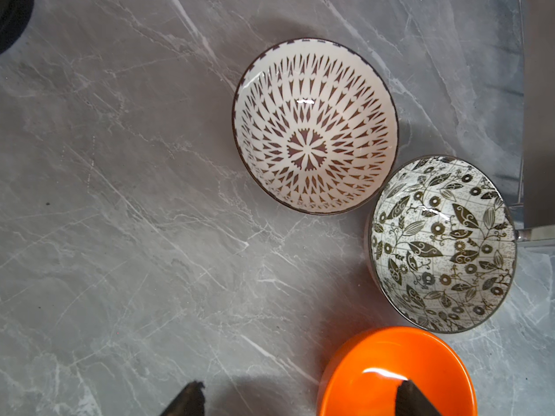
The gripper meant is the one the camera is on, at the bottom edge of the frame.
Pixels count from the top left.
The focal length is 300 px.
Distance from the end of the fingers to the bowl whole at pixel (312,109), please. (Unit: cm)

Around 20.1 centimeters to the bowl whole at pixel (312,109).

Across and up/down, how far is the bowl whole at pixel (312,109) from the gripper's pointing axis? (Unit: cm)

To center the bowl whole at pixel (312,109) on the tool axis, the gripper moves 0.9 centimeters to the right and 6.0 centimeters up.

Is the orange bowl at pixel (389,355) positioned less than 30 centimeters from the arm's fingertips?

Yep

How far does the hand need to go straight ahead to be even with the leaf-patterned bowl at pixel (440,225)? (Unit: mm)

Roughly 168 millimeters ahead of the tips.

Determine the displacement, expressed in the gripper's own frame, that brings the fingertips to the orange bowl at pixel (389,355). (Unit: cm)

Measured from the fingertips in the gripper's frame, the orange bowl at pixel (389,355) lies 6.3 centimeters to the right, 8.5 centimeters down and 9.2 centimeters forward.

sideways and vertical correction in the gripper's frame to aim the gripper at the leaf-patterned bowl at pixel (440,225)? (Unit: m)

To line the gripper up with the leaf-patterned bowl at pixel (440,225) in its own frame, it should move 0.119 meters to the right and 0.025 meters down.

